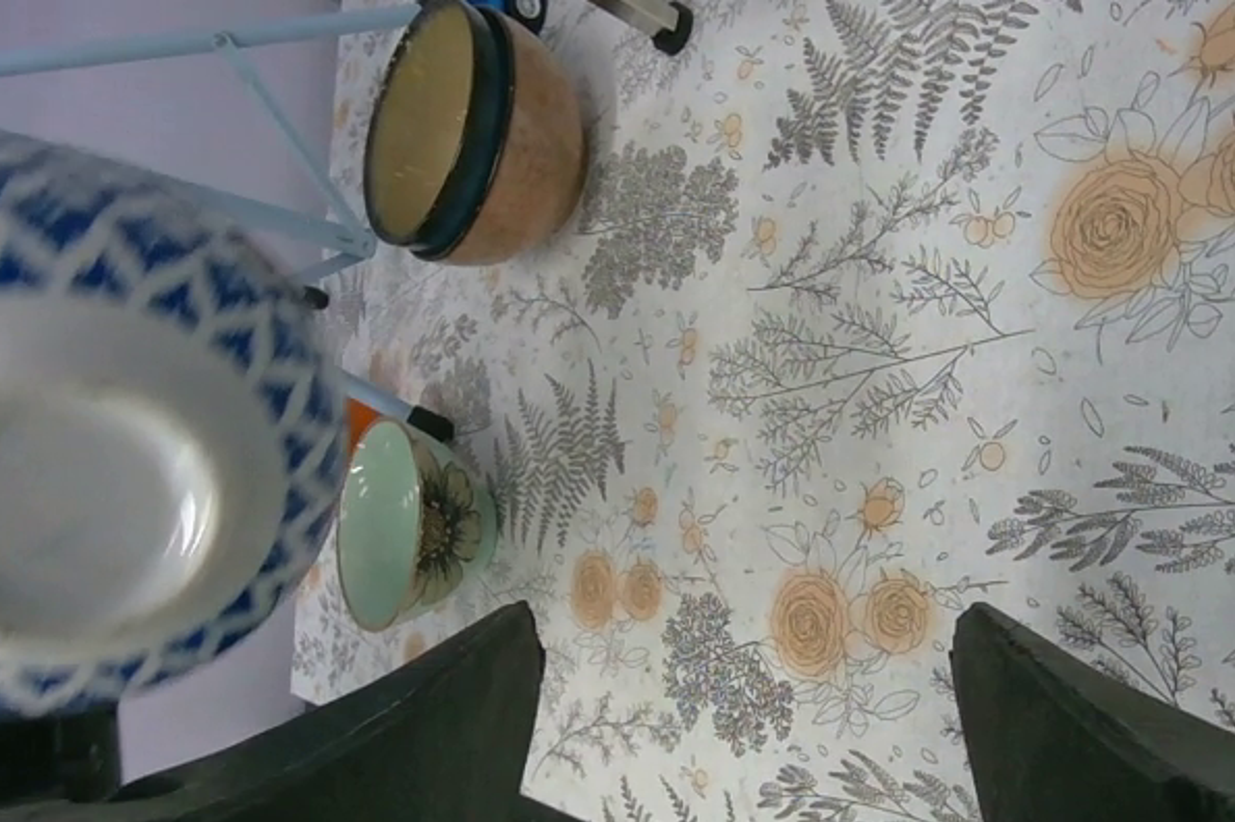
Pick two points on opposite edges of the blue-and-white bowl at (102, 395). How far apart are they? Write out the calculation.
True size ≈ 10.3 cm
Edge pixels: (102, 160), (102, 704)
Size in pixels = 704 - 160 = 544 px
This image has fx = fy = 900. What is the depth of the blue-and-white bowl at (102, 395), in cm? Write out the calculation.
Distance = focal length · true size / size in pixels = 900 · 10.3 / 544 = 17.0 cm
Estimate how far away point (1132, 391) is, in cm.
25.8
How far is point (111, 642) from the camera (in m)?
0.166
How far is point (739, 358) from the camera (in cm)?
38.3
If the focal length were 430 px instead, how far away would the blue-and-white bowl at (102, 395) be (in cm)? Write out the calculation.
Distance = focal length · true size / size in pixels = 430 · 10.3 / 544 = 8.1 cm
